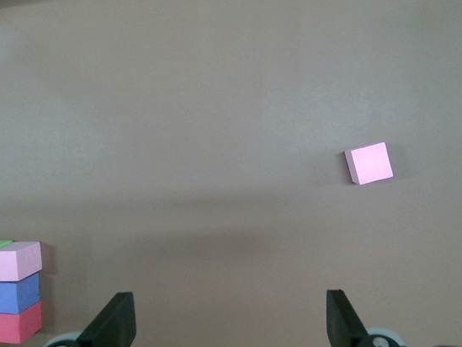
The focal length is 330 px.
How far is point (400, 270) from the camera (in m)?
0.62
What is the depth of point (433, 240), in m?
0.61
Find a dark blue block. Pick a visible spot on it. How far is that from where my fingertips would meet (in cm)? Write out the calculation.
Where the fingertips would meet: pixel (231, 296), depth ≈ 16.4 cm
Dark blue block: pixel (10, 297), depth ≈ 63.1 cm
Forward = object depth − fingertip depth = 63.1 − 16.4 = 46.7 cm
Right of the fingertips ≈ -46.3 cm
Down from the fingertips ≈ 17.6 cm
Straight-line distance = √(forward² + right² + down²) = √(46.7² + (-46.3)² + 17.6²) = 68.1 cm
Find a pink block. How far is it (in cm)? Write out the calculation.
Location: (369, 165)
Edge pixels: (349, 168), (388, 159)
Span in pixels = √((388 − 349)² + (168 − 159)²) = 40 px
Real span ≈ 6.7 cm
Depth = focal length × real span ÷ span in pixels = 330 × 6.7 ÷ 40 = 55.3 cm
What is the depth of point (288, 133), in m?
0.63
